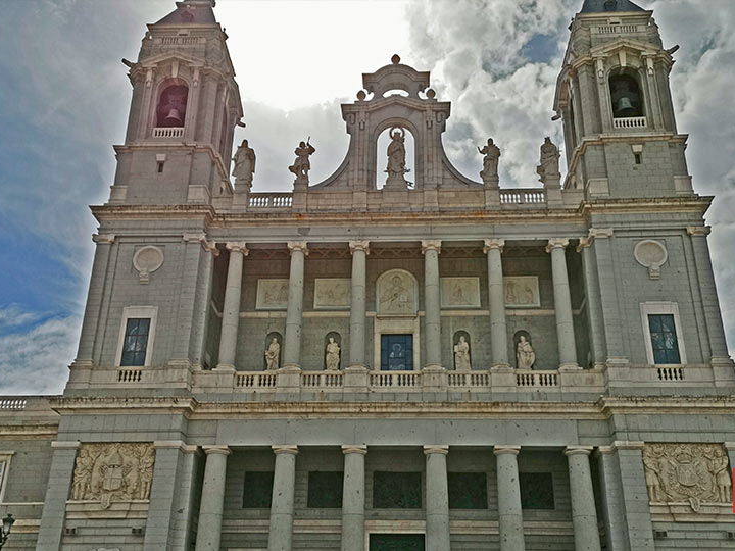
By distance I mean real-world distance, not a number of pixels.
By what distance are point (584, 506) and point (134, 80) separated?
80.6 feet

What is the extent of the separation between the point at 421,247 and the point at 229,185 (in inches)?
396

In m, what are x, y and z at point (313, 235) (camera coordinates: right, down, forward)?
(-2.07, -1.56, 31.04)

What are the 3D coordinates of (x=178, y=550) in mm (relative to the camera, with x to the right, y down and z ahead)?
(-6090, 8847, 25828)

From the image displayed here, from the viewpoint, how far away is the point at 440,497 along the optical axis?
26.4m

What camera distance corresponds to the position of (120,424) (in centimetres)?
2732

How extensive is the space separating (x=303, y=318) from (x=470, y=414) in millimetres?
7995

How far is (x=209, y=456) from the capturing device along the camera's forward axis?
89.6ft

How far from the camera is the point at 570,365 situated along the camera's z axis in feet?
92.2

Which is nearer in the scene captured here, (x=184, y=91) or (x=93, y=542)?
(x=93, y=542)

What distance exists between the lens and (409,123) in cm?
3340

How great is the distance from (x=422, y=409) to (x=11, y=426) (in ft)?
51.7

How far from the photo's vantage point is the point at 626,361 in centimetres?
2758

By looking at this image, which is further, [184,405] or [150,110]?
[150,110]

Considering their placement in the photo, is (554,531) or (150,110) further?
(150,110)

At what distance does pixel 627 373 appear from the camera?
2736 cm

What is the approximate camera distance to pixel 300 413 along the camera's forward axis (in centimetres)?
2762

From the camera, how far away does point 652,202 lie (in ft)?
97.9

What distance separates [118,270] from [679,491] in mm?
21085

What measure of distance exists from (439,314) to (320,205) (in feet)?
21.5

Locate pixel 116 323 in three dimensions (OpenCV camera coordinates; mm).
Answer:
(-9138, 1768, 29297)
